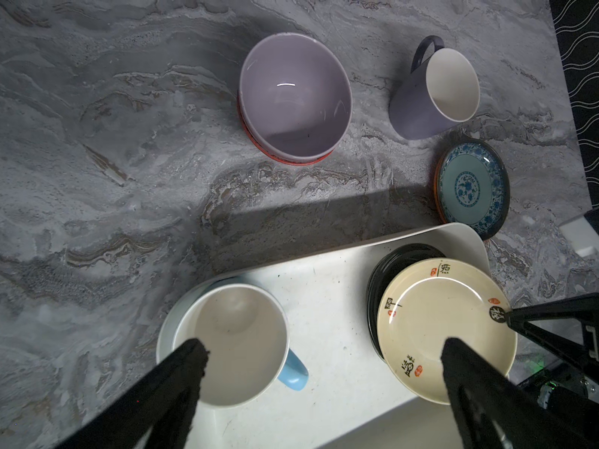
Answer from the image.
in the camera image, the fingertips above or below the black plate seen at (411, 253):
below
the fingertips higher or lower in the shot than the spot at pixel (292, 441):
higher
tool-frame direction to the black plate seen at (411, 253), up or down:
down
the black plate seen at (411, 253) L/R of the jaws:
right
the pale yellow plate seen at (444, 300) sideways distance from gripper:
15.4 cm right
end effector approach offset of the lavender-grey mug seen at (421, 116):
27.6 cm
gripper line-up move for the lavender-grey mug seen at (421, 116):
12.9 cm right, 4.3 cm up
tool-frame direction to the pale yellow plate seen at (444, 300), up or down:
down
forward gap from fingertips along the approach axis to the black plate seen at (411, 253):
20.7 cm
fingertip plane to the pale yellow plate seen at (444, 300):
17.3 cm
